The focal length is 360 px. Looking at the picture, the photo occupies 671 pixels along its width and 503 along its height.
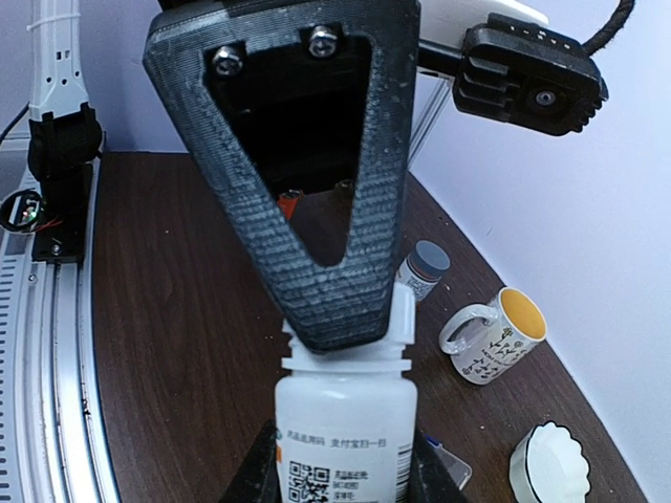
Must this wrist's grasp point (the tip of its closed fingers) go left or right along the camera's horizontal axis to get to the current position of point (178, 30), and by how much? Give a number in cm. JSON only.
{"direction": "left", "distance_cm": 3.7}

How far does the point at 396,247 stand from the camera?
64 millimetres

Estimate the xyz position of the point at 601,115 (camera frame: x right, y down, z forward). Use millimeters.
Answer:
(490, -250, 512)

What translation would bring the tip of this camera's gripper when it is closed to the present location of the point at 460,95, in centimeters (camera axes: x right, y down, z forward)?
(4.0, -10.7, 1.8)

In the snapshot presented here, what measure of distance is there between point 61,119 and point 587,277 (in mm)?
831

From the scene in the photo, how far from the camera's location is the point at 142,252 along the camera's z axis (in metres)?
0.396

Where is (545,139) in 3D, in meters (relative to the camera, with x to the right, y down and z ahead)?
(0.414, -0.220, 0.613)

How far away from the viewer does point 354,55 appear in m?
0.071

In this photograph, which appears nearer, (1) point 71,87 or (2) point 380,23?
(2) point 380,23

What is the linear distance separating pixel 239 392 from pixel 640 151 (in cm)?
71.8

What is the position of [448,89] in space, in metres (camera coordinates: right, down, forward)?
(0.265, -0.392, 0.790)

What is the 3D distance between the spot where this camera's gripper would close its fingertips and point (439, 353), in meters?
0.413

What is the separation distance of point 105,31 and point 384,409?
634 mm

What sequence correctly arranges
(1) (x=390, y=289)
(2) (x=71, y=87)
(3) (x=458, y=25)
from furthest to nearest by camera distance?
(2) (x=71, y=87) → (3) (x=458, y=25) → (1) (x=390, y=289)

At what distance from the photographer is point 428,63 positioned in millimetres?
108

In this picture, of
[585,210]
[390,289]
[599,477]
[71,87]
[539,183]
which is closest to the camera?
[390,289]

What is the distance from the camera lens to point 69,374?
25.6cm

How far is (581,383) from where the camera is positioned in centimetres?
55.1

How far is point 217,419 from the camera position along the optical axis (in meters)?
0.297

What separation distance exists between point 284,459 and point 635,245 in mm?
676

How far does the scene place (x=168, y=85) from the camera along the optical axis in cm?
6.4

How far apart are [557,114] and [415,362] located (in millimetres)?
391

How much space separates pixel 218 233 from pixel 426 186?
58.0 cm

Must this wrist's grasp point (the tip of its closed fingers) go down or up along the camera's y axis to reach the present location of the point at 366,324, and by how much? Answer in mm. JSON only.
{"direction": "up", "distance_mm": 41}

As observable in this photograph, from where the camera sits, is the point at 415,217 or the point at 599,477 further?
the point at 415,217

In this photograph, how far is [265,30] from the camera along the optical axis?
0.064 meters

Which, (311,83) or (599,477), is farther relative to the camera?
(599,477)
